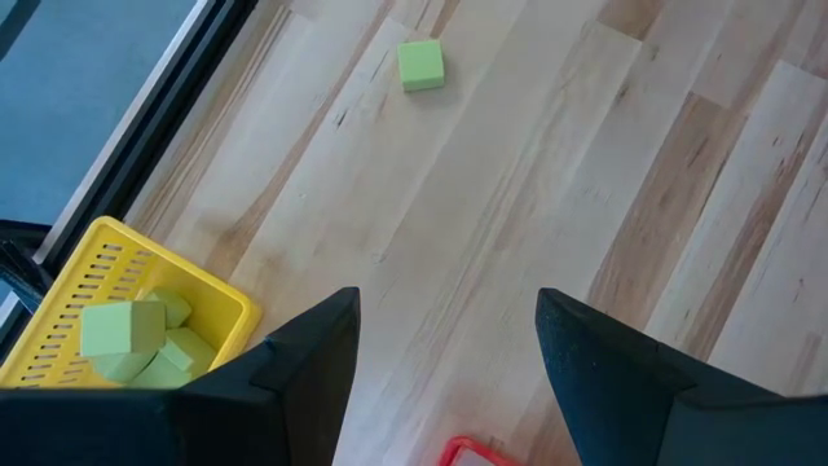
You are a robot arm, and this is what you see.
[request] If the camera-carrying gripper advances 100 millimeters, do the fingertips travel past the point even with the green cube at (419, 66)? Answer yes or no.
[reply] No
[request] Is the robot hand farther left than the yellow bin at (194, 291)? Answer yes or no.
[reply] No
[request] Judging by the photo, is the yellow bin at (194, 291) more to the left or more to the right than the green cube at (419, 66)?
[reply] Left
